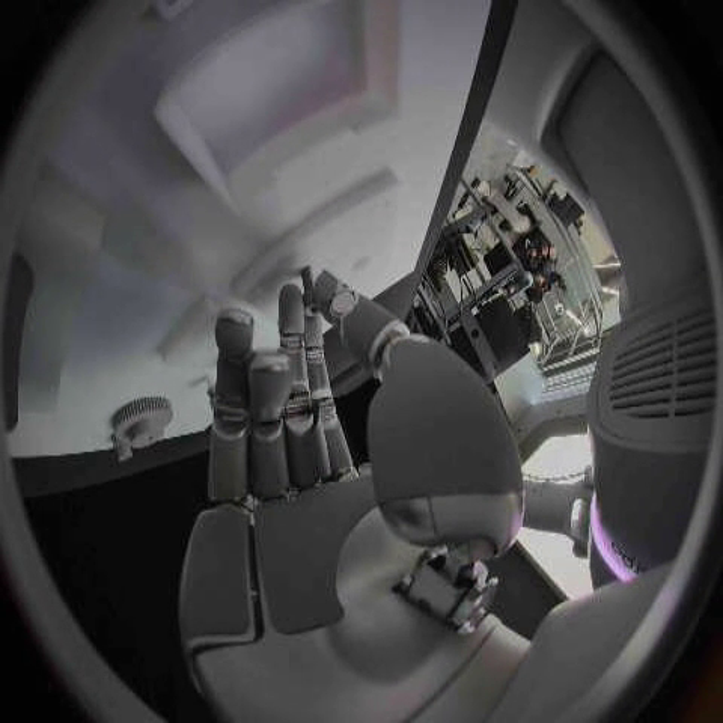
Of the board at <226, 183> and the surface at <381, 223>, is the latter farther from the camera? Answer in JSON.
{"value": true}
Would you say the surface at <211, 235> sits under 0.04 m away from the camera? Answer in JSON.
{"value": false}
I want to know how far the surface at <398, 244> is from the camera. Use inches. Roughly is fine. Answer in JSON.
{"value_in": 7}
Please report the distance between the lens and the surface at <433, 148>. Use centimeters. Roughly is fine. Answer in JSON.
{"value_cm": 10}
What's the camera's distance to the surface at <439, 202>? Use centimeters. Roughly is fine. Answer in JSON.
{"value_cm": 16}
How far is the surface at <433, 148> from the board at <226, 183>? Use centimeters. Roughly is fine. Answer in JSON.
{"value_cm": 12}
